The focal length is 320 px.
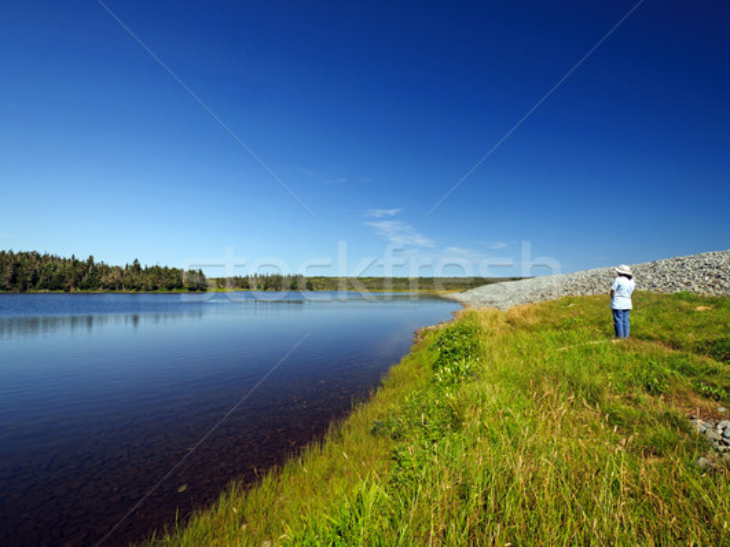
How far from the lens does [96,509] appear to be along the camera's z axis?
623 centimetres

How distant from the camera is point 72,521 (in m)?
5.93

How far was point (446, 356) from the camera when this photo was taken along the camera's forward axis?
11.3 metres

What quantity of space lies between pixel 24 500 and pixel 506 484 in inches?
357

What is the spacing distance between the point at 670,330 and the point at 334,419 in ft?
43.4

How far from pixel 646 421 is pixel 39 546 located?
10.3 meters

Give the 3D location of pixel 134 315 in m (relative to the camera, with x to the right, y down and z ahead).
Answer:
(-30.56, 5.68, 43.48)

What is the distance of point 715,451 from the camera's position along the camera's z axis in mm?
4258

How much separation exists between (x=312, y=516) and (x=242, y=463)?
186 inches

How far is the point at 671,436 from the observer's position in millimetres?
4718

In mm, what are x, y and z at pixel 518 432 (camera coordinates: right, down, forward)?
(2201, 2277, 4584)

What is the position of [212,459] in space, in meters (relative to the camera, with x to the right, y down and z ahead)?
(-3.67, 4.52, 7.87)

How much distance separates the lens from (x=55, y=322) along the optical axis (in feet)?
112

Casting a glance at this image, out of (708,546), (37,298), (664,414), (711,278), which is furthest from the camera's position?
(37,298)

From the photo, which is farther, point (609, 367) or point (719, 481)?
point (609, 367)

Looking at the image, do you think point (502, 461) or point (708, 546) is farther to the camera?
point (502, 461)

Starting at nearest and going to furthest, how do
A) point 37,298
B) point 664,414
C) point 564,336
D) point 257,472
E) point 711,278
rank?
1. point 664,414
2. point 257,472
3. point 564,336
4. point 711,278
5. point 37,298

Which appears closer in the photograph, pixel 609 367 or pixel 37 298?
pixel 609 367

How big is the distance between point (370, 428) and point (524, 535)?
5.59m

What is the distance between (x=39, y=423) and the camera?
991 centimetres

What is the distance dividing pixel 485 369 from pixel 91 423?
11661 millimetres

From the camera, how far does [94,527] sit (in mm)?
5772

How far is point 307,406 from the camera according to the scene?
1121 cm
